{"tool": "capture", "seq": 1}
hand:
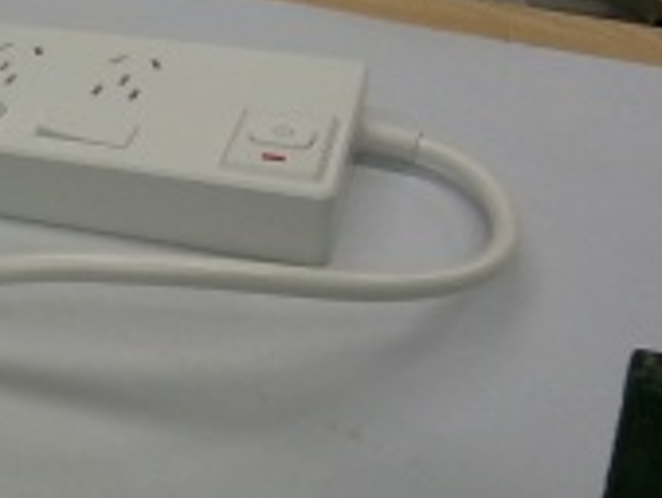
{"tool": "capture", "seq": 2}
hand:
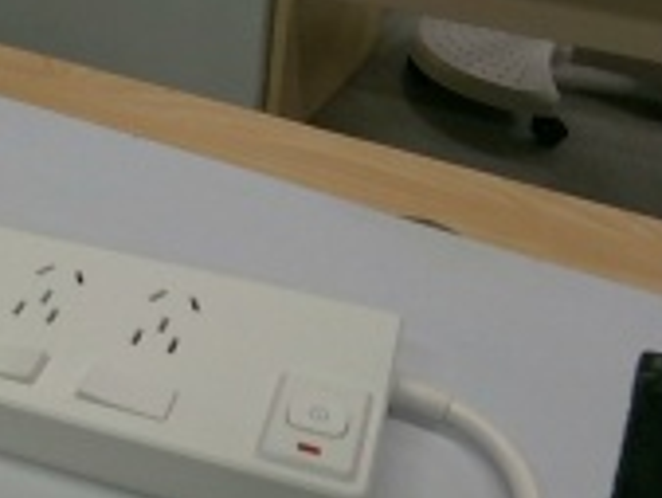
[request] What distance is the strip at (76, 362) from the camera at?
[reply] around 0.260 m
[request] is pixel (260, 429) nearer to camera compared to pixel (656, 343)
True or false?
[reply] true
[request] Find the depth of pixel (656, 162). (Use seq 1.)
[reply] around 0.313 m
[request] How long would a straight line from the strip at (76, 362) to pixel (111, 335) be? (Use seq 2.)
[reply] around 0.017 m
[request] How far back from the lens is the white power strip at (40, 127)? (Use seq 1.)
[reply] around 0.245 m
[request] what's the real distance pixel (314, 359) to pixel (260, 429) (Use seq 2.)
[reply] around 0.037 m
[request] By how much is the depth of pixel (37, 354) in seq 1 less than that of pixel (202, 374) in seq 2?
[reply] 0.059 m
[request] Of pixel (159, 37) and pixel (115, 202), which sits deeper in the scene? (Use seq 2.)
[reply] pixel (159, 37)
